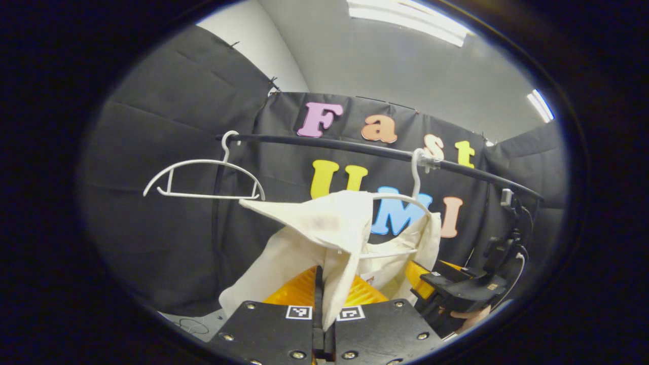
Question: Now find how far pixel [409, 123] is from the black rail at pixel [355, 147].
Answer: 1037 mm

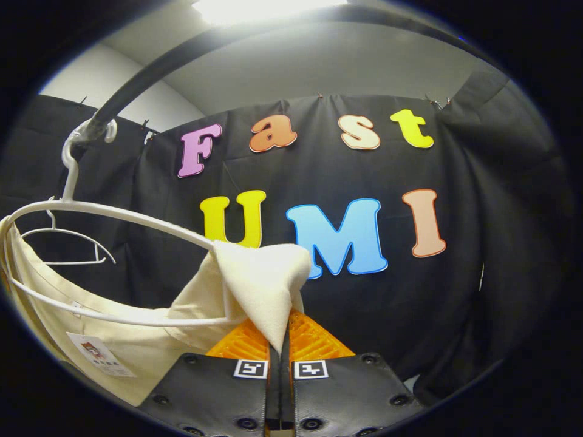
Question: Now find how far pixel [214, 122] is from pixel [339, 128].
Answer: 659 mm

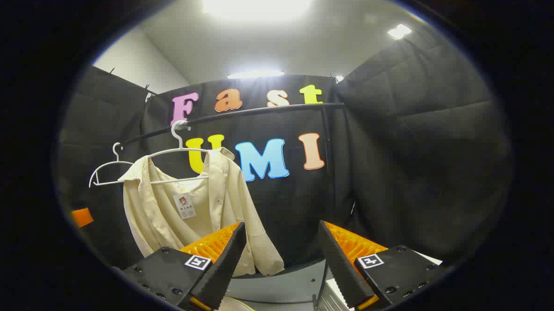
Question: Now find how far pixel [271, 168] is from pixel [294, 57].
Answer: 2234 mm

